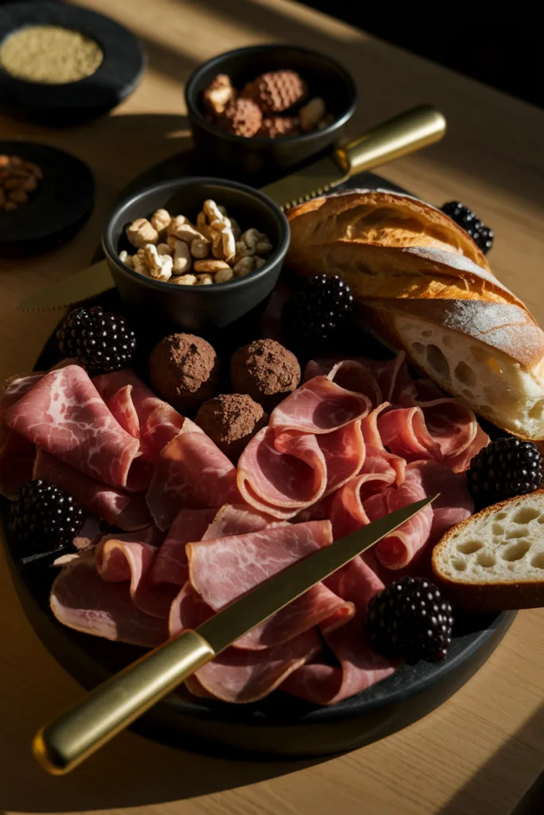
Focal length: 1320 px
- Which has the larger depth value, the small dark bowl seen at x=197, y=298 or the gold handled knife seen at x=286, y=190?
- The gold handled knife
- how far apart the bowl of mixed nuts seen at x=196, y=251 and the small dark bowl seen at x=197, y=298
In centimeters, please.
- 4.6 cm
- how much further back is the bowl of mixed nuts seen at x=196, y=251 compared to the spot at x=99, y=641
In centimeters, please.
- 11.8 cm
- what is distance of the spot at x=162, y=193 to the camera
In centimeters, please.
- 69.5 cm
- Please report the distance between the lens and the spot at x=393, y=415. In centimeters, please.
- 64.1 cm
